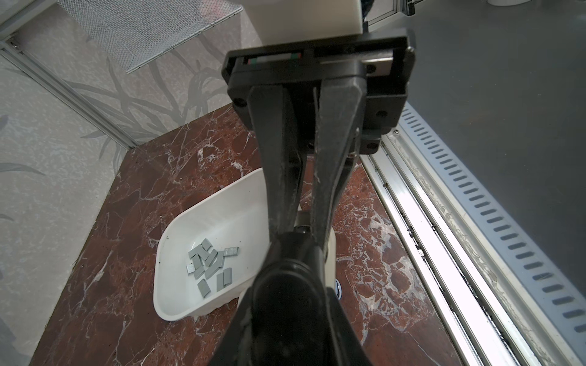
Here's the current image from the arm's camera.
**Pick the nearer of the white tray at (228,206) and the stapler at (285,285).
(A) the white tray
(B) the stapler**
(B) the stapler

**is point (385,208) further away than 40 centimetres from cam
(A) Yes
(B) No**
(B) No

**The staples at (213,267) — depth?
(A) 17.7 centimetres
(B) 36.3 centimetres**
(B) 36.3 centimetres

**Compared to point (283,50), how much farther from the lens is point (505,310)?
(A) 11.1 centimetres
(B) 4.8 centimetres
(C) 7.3 centimetres**
(A) 11.1 centimetres

